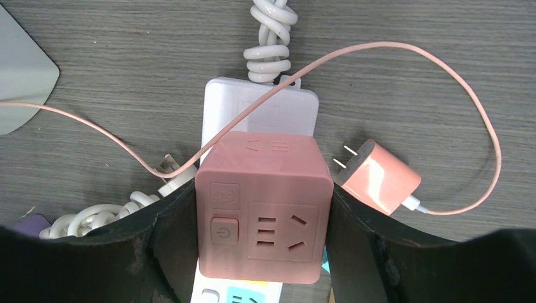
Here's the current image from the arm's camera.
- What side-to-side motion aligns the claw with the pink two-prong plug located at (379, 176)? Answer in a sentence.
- The off-center distance of the pink two-prong plug located at (379, 176) from the gripper centerline is 8.1 cm to the right.
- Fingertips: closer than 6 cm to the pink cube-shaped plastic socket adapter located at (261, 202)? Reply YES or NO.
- YES
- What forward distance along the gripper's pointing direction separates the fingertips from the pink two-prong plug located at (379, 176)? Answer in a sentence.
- In the pointing direction, the distance still to close between the jaws and the pink two-prong plug located at (379, 176) is 2.8 cm.
